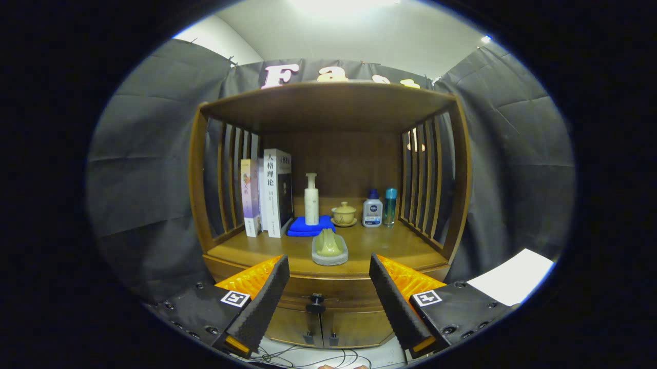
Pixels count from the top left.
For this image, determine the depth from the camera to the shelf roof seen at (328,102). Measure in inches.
~12.4 in
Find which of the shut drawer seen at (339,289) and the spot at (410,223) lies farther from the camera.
the spot at (410,223)
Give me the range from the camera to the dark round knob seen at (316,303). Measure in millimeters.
~249 mm
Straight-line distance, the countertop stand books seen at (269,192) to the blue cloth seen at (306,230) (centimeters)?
~15.5 cm
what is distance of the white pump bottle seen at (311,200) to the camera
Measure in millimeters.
~501 mm
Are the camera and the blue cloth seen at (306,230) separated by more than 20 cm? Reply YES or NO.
YES
